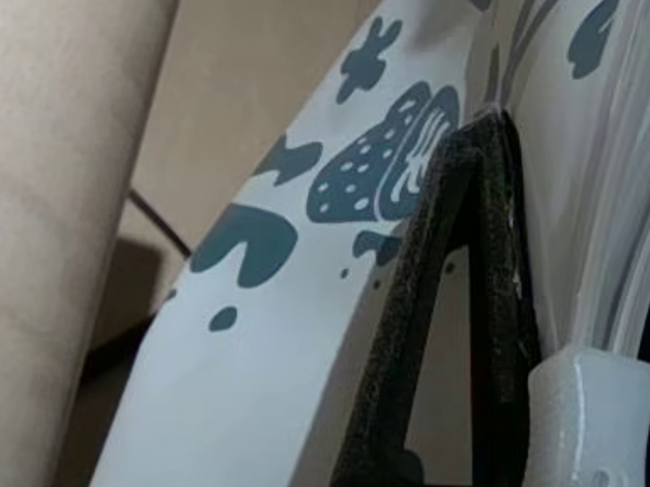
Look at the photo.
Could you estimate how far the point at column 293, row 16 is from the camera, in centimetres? 117.3 cm
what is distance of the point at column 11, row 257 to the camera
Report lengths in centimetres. 20.8 cm
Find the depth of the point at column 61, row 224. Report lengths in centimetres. 21.9 cm
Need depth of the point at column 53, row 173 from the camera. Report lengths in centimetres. 21.8 cm
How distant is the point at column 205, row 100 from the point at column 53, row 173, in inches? 35.5 in
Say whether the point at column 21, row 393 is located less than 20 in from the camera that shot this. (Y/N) Y
